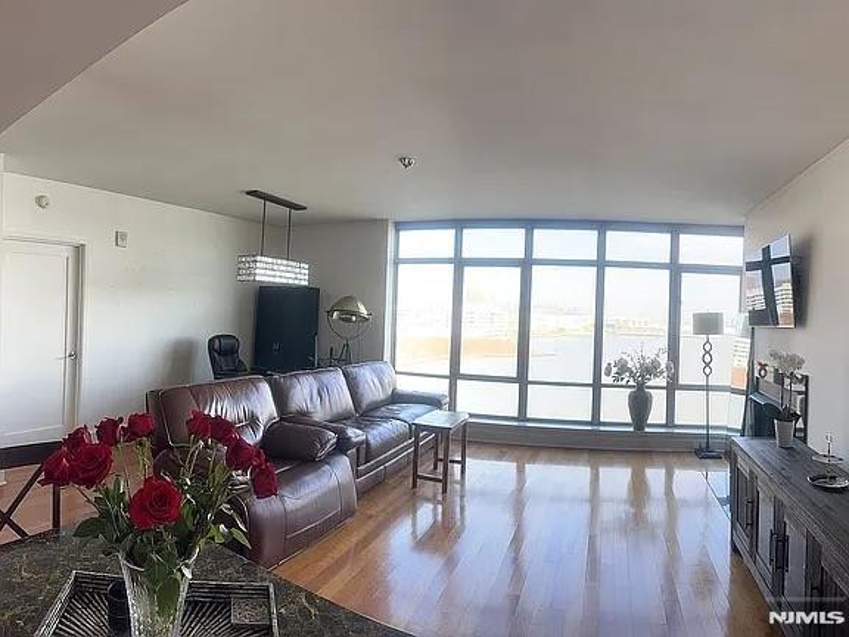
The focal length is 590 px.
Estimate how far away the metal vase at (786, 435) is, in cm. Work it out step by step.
Edges: (784, 419), (784, 448)
Real span ~ 16.9 cm
Apparent span = 448 - 419 = 29 px
Depth = focal length * real span / apparent span = 590 * 16.9 / 29 = 343.8 cm
